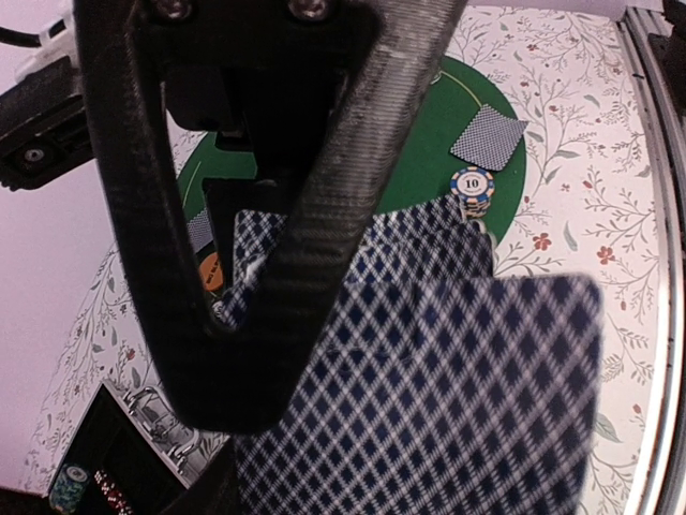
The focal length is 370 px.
Between the surface at column 498, row 135 and the surface at column 635, row 428, the more distant from the lens is the surface at column 498, row 135.
The segment joining the surface at column 142, row 494 and the surface at column 498, row 135 has a length of 53.9 cm.
For the surface at column 142, row 494 versus the surface at column 29, row 353, the deeper object is the surface at column 29, row 353.
Between the surface at column 124, row 297 and the surface at column 635, row 428, the distance is 58.5 cm.
From the viewpoint of this photo, the surface at column 168, row 482 is 26.3 cm away.
